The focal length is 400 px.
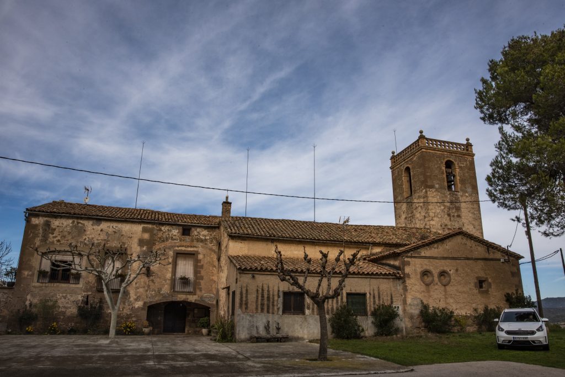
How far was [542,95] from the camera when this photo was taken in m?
15.5

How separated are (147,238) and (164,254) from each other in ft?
4.53

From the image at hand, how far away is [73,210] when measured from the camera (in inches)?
909

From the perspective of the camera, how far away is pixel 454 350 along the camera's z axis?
13.9 meters

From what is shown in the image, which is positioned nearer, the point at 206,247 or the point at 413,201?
the point at 206,247

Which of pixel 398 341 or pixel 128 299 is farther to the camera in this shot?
pixel 128 299

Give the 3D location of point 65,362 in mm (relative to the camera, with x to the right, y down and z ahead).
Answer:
(-5709, 4570, 10586)

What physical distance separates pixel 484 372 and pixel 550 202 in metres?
7.93

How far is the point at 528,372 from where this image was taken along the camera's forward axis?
9.25 m

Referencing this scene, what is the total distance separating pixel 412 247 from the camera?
829 inches

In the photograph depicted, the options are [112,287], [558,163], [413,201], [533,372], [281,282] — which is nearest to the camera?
[533,372]

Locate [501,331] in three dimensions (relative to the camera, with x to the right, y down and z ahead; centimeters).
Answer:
(749, 488, 1375)

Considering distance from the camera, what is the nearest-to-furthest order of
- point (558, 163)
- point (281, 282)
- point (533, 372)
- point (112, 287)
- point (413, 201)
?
1. point (533, 372)
2. point (558, 163)
3. point (281, 282)
4. point (112, 287)
5. point (413, 201)

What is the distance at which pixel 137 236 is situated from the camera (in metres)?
23.4

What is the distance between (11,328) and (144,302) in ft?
21.1

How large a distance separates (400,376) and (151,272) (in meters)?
17.0

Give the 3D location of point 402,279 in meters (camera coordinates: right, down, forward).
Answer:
(6.10, 4.60, 20.47)

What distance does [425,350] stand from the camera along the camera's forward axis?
1398cm

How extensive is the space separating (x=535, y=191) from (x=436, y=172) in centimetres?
1324

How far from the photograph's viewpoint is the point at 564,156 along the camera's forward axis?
13922mm

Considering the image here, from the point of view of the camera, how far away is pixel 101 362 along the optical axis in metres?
10.7

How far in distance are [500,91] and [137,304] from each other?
21.0 m
